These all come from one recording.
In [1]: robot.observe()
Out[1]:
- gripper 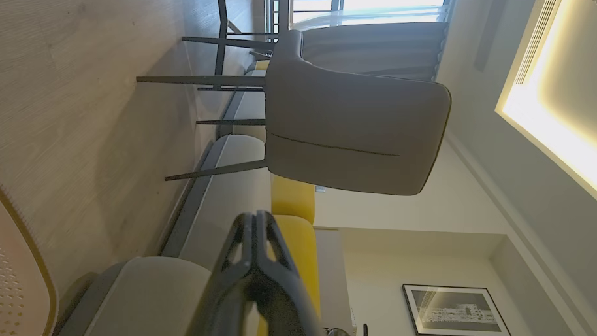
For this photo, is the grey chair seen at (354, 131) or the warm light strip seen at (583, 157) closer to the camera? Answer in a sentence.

The grey chair is the nearer one.

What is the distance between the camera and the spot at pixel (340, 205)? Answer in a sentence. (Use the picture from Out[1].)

Its depth is about 10.6 feet.

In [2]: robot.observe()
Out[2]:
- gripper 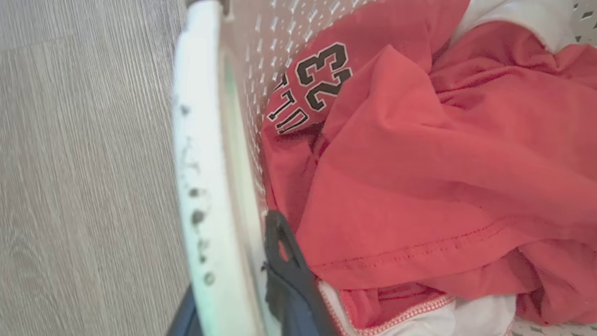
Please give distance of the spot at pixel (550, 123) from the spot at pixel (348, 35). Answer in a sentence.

They're about 0.4 feet apart.

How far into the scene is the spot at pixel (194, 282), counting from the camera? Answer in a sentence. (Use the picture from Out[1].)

That's 2.2 feet.

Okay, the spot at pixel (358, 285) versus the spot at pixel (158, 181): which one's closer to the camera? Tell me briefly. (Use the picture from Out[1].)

The spot at pixel (158, 181), by the look of it.

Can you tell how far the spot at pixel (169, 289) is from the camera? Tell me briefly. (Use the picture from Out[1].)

Somewhere near 2.1 feet.

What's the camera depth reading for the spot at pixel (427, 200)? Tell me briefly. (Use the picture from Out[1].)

Maybe 10.6 feet.

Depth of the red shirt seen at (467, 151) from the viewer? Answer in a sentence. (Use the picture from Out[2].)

That's 0.5 feet.

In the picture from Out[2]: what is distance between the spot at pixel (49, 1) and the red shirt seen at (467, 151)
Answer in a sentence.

My estimate is 1.5 feet.

